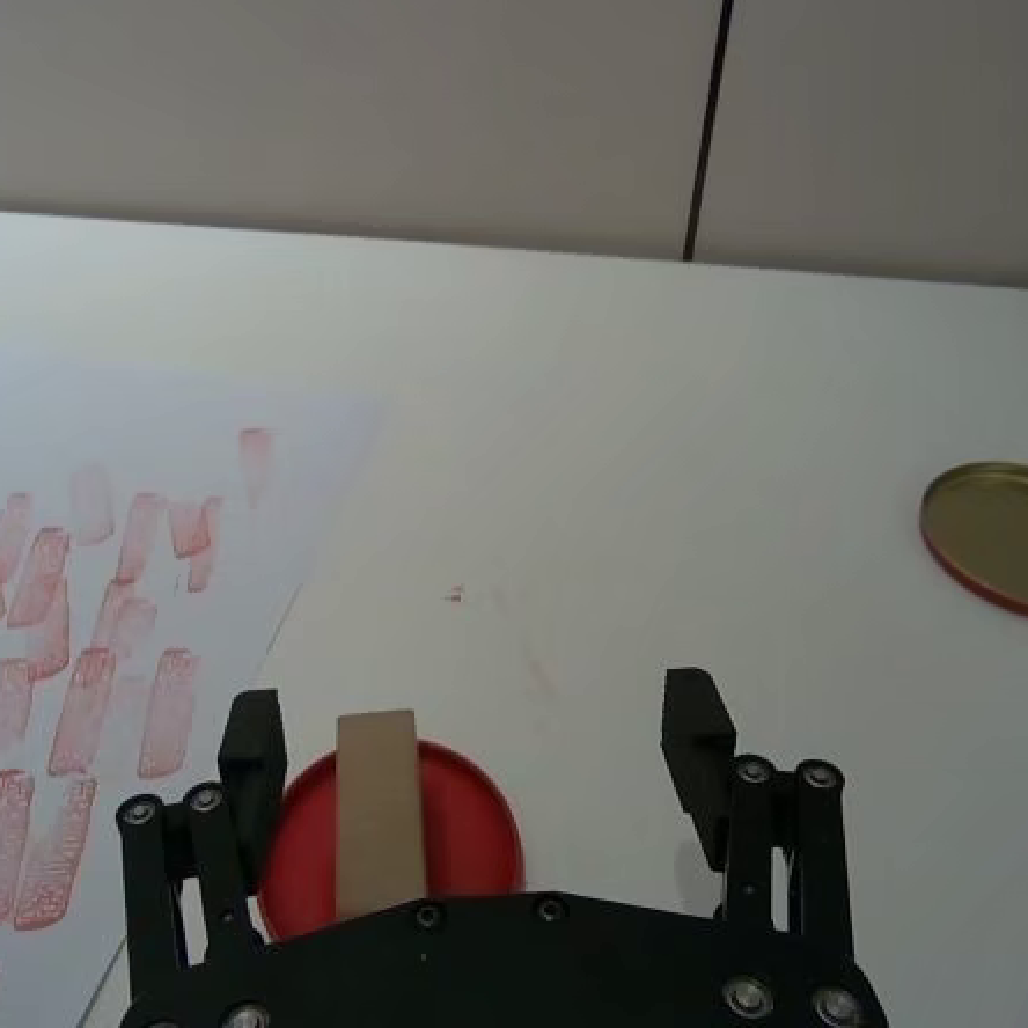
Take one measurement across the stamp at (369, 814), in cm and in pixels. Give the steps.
Actual span ≈ 1.9 cm
Edges: (337, 816), (420, 811)
Span in pixels = √((420 − 337)² + (816 − 811)²) = 83 px
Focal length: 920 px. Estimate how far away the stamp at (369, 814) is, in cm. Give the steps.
Depth = focal length × actual span ÷ span in pixels = 920 × 1.9 ÷ 83 = 21.1 cm
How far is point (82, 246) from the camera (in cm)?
44.5
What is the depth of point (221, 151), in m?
0.437
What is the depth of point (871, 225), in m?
0.395
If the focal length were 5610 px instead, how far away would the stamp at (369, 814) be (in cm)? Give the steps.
Depth = focal length × actual span ÷ span in pixels = 5610 × 1.9 ÷ 83 = 128.4 cm
